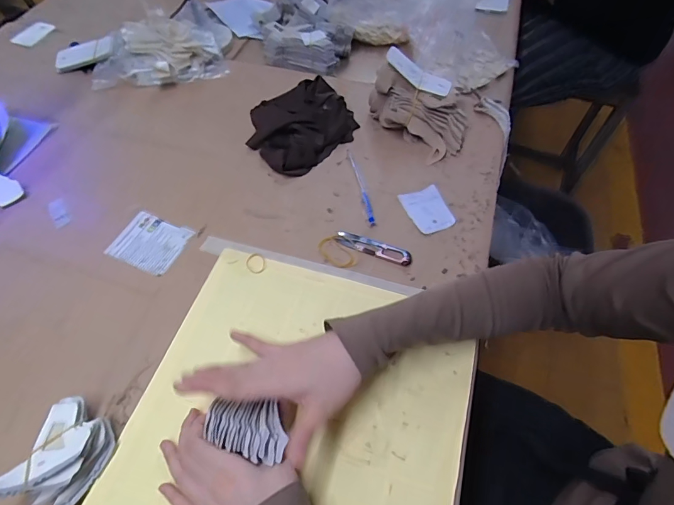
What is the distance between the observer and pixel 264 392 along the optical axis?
0.336 metres

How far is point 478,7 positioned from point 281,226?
0.700m

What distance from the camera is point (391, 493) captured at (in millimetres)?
356

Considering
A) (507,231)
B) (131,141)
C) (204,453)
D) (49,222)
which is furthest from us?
(507,231)

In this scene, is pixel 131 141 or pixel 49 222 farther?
pixel 131 141

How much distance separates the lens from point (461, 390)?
1.311ft

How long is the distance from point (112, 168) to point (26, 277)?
189 millimetres

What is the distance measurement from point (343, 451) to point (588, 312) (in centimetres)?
26.4

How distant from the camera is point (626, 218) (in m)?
1.393

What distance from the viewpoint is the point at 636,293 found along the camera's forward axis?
329 mm

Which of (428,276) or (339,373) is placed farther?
(428,276)

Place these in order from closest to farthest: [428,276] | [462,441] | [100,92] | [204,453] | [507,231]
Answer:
1. [204,453]
2. [462,441]
3. [428,276]
4. [100,92]
5. [507,231]

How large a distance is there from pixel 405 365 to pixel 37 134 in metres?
0.639

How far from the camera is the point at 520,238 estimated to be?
3.524 ft

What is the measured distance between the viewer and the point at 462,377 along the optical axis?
0.407 metres

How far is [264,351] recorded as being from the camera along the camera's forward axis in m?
0.397

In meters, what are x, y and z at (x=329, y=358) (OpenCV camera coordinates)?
(-0.007, 0.094, 0.351)

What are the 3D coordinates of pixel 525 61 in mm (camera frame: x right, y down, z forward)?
(452, -458, 953)

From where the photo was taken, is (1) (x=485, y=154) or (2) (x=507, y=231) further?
(2) (x=507, y=231)

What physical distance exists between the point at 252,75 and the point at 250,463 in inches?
23.19

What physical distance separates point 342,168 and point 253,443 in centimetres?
37.6

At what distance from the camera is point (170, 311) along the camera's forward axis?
447 mm

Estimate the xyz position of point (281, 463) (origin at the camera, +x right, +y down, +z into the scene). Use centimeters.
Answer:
(-4.6, 17.5, 32.9)
